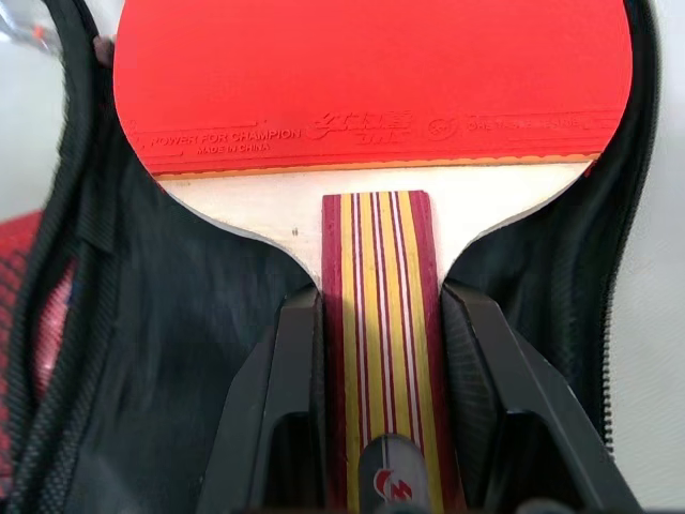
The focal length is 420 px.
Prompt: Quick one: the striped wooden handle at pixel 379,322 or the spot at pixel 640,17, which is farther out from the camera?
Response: spot at pixel 640,17

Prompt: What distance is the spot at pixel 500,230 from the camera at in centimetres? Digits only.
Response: 10.2

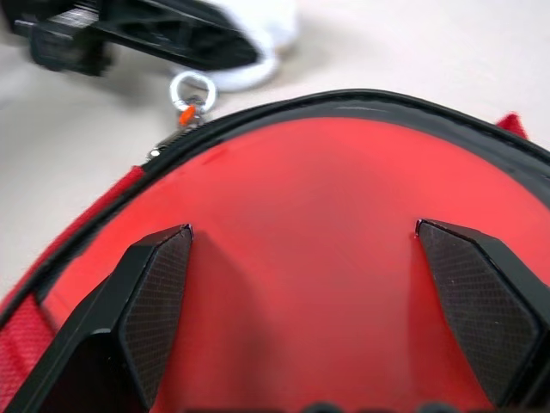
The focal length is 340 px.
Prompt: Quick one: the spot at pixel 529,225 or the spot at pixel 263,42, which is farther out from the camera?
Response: spot at pixel 263,42

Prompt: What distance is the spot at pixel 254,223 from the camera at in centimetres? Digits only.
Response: 10.5

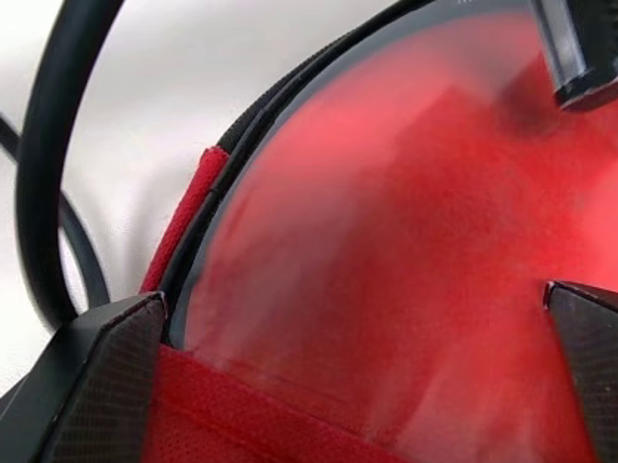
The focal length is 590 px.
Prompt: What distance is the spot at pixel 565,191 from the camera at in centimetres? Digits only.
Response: 11.4

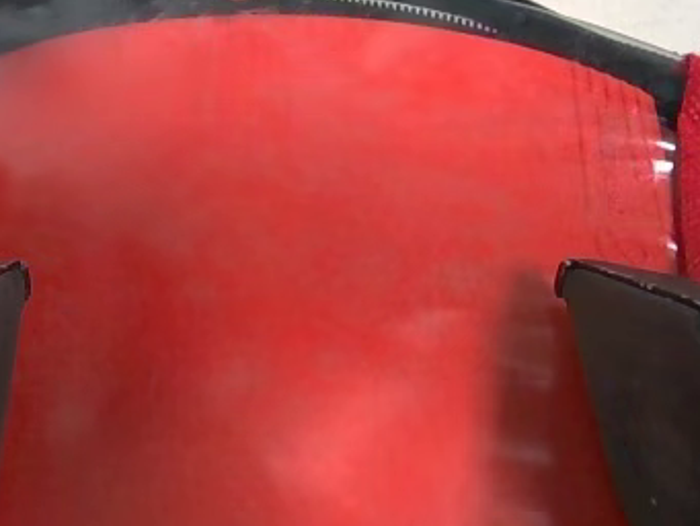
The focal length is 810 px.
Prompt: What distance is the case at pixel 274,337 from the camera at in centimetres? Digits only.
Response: 10.8

